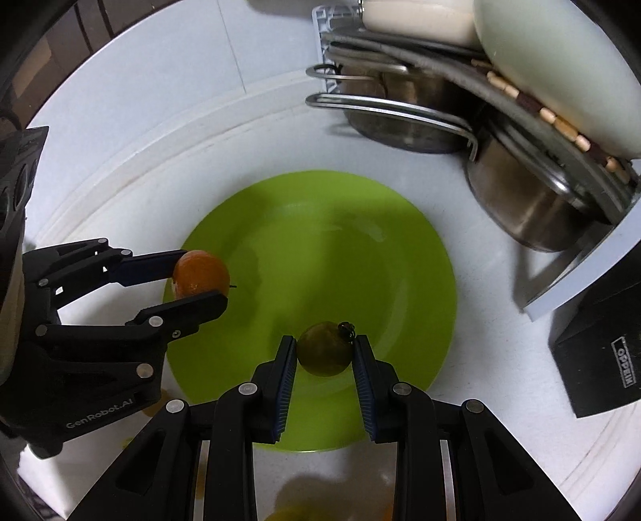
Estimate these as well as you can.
**Question:** For this image, determine the depth of pixel <454, 100>.
Options: 17.0 centimeters | 36.0 centimeters
**Answer:** 17.0 centimeters

**Question:** For this image, determine the depth of pixel <482, 303>.
Options: 16.0 centimeters | 11.1 centimeters | 5.3 centimeters | 7.7 centimeters
**Answer:** 16.0 centimeters

**Question:** For this image, determine the depth of pixel <367, 185>.
Options: 33.9 centimeters | 58.5 centimeters | 19.7 centimeters | 101.0 centimeters
**Answer:** 19.7 centimeters

